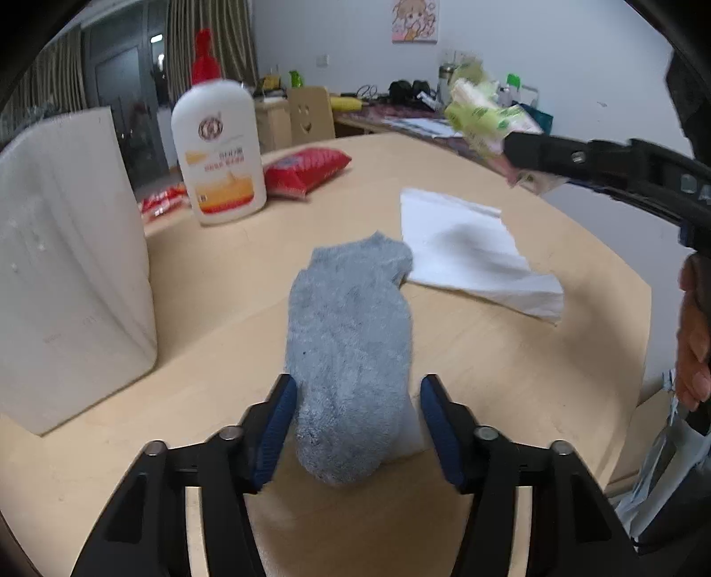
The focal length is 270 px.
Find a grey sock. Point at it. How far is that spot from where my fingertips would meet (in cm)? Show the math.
Where the fingertips would meet: at (357, 380), depth ≈ 13.1 cm
Grey sock: at (349, 341), depth ≈ 14.4 cm
Forward = object depth - fingertip depth = 14.4 - 13.1 = 1.3 cm
Right of the fingertips ≈ -0.4 cm
Down from the fingertips ≈ -1.7 cm
Total distance = sqrt(forward^2 + right^2 + down^2) = sqrt(1.3^2 + (-0.4)^2 + (-1.7)^2) = 2.2 cm
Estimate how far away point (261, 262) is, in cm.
20.4
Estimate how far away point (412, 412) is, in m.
0.125
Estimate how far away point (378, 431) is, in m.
0.113
